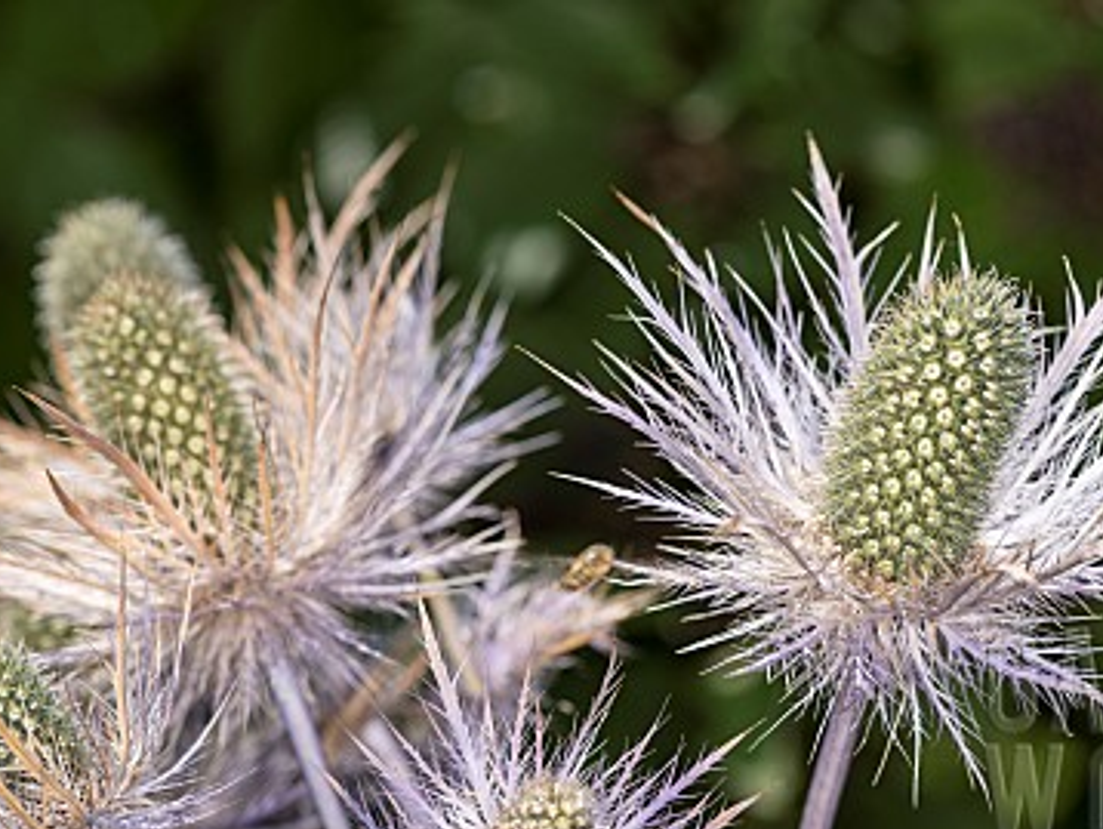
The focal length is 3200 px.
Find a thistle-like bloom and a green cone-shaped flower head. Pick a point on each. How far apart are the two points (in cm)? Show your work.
Thistle-like bloom: pixel (907, 469), depth ≈ 38.1 cm
Green cone-shaped flower head: pixel (925, 429), depth ≈ 38.0 cm
Offset in the image plane ≈ 0.5 cm
Depth offset = 38.1 - 38.0 = 0.1 cm
Straight-line distance = sqrt(offset in the image plane^2 + depth offset^2) = sqrt(0.5^2 + 0.1^2) = 0.5 cm
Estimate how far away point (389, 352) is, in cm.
45.5
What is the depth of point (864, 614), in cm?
38.8
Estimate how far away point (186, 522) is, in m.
0.41
